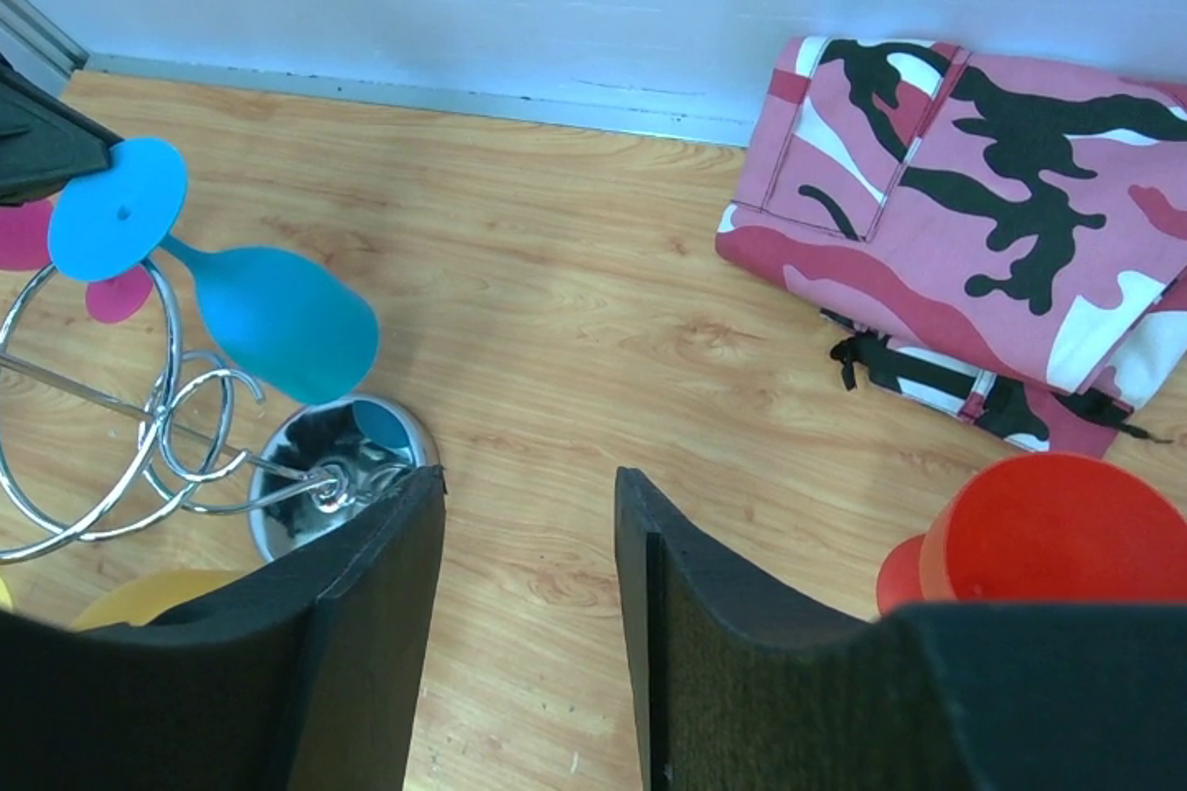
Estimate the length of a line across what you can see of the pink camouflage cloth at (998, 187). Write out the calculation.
True size ≈ 20.9 cm
Opposite edges: (958, 418), (1022, 58)
Apparent size = √((1022 - 958)² + (418 - 58)²) = 366 px
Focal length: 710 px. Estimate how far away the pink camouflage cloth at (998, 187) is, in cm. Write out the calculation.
Distance from the camera = focal length · true size / apparent size = 710 · 20.9 / 366 = 40.5 cm
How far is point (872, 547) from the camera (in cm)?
41.5
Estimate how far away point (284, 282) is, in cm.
39.4
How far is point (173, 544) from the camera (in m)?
0.540
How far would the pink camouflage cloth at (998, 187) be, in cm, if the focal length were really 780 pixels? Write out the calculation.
Distance from the camera = focal length · true size / apparent size = 780 · 20.9 / 366 = 44.5 cm
